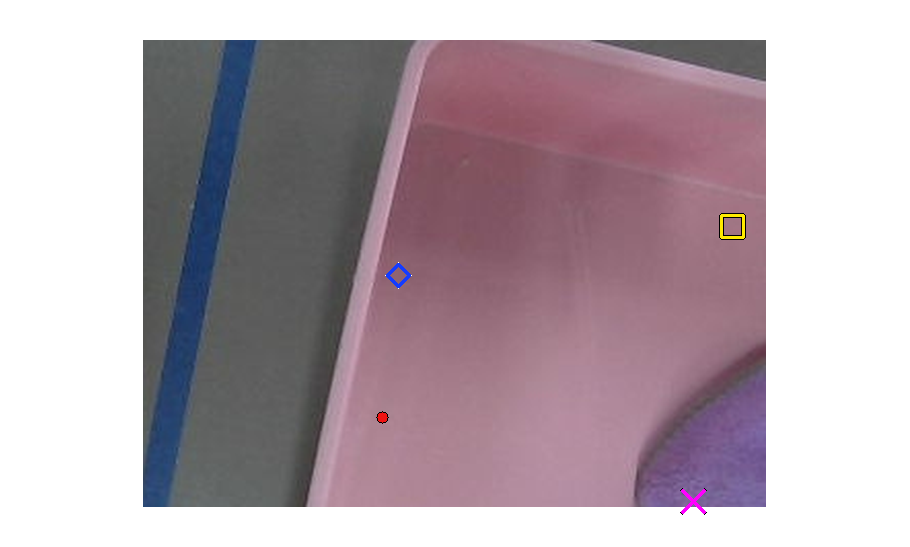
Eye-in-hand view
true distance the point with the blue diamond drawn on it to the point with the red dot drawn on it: 0.047 m
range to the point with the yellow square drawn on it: 0.335 m
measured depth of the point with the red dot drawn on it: 0.316 m
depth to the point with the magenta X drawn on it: 0.302 m
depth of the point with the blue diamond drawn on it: 0.315 m
